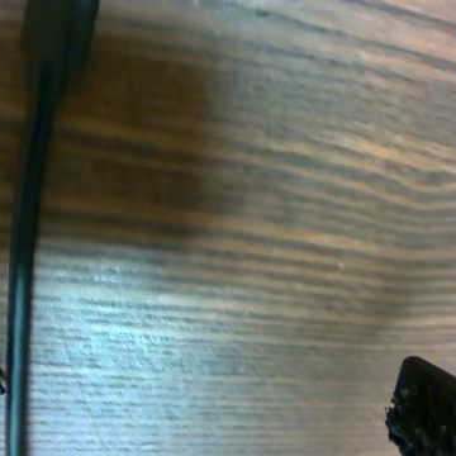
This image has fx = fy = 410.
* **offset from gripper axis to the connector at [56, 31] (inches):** left: 1.0; up: 2.9
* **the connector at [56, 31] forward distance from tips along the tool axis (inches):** 0.4
